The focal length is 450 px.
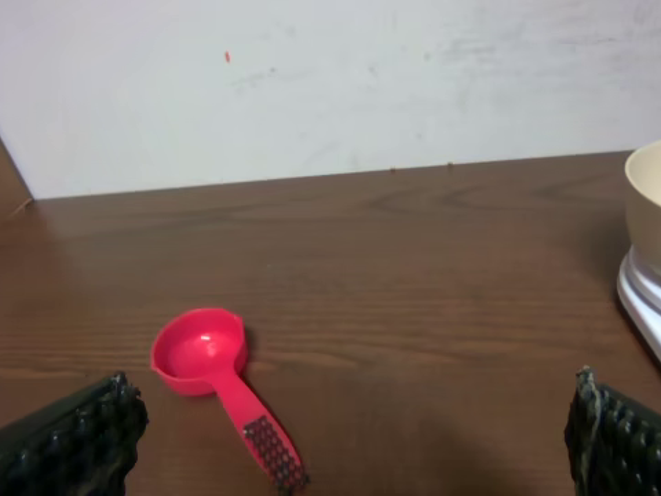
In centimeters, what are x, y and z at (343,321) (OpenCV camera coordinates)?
(1.1, 6.0, 36.5)

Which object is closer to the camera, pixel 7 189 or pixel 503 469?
pixel 503 469

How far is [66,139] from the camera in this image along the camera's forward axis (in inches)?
25.14

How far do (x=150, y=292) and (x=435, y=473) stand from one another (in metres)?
0.32

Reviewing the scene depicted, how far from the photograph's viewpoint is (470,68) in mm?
530

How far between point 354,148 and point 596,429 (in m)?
0.55

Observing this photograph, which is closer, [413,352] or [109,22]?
[413,352]

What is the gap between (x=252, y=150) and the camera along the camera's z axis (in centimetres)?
61.7

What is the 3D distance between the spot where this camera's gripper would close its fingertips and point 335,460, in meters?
0.19

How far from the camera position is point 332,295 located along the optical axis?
396 mm

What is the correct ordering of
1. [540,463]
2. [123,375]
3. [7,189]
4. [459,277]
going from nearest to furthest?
[540,463]
[123,375]
[459,277]
[7,189]

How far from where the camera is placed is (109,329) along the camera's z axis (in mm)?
402

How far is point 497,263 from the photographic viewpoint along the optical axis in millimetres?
399

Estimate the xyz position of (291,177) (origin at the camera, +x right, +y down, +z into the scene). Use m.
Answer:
(-0.054, -0.099, 0.633)

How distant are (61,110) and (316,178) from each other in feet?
1.15

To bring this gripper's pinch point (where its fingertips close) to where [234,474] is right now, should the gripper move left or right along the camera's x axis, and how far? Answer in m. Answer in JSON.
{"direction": "left", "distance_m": 0.061}

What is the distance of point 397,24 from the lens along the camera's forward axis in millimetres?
515

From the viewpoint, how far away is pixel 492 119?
0.56m

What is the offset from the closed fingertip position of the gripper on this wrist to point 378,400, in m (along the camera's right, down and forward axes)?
(0.026, 0.067, 0.199)

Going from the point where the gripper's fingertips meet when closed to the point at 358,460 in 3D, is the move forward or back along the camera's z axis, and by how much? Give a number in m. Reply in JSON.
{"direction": "forward", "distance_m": 0.164}

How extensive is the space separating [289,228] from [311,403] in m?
0.25

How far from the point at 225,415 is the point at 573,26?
0.54m

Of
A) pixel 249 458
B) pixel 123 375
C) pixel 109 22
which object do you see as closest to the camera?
pixel 249 458

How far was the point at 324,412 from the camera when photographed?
0.960 feet

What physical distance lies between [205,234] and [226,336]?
0.21 metres

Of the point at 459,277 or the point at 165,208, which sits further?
the point at 165,208

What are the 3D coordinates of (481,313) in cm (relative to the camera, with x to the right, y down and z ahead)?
(12.0, 5.2, 34.8)
